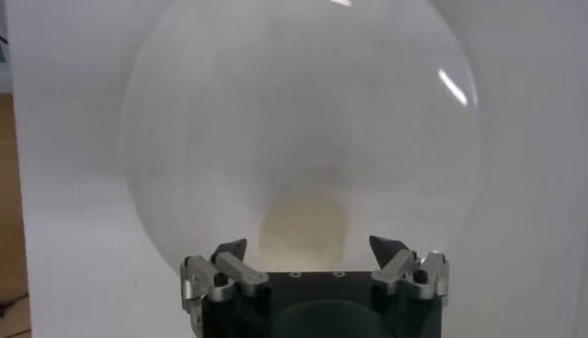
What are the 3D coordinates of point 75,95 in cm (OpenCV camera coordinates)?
(-17.5, -6.3, 23.8)

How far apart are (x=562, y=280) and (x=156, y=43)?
1.637 feet

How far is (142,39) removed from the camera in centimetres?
24.1

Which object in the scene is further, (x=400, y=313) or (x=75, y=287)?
(x=75, y=287)

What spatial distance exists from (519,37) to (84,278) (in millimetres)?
469

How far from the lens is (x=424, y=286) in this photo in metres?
0.146

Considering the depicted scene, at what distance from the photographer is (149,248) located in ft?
0.868

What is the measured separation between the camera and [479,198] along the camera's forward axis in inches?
12.56

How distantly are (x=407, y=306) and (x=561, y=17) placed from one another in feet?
1.156

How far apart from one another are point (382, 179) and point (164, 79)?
20.6 cm

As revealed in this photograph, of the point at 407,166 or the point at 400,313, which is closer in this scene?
the point at 400,313

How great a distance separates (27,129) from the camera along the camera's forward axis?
0.235m

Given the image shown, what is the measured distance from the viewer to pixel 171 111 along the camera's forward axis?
23.7cm

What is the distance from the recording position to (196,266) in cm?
16.3

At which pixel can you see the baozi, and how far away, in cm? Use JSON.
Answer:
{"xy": [302, 230], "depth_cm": 28.4}

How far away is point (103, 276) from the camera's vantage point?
0.261 meters

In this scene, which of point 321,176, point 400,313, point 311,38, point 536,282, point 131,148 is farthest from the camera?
point 536,282

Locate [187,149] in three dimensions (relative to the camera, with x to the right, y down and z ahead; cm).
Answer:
(-8.9, -2.1, 24.9)
